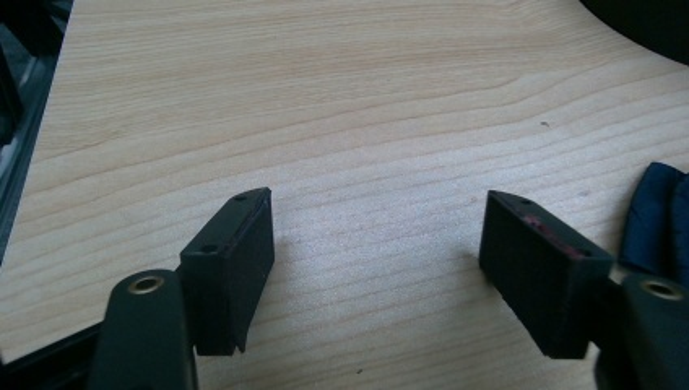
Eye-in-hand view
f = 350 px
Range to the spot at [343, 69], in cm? 14.6 centimeters
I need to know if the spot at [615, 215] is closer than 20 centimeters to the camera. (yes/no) yes
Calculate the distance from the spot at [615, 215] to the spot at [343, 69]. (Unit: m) 0.111 meters
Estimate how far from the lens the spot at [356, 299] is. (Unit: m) 0.100 meters
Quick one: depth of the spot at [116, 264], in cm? 10.5 centimeters
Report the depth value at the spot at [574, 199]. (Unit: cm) 11.6 centimeters
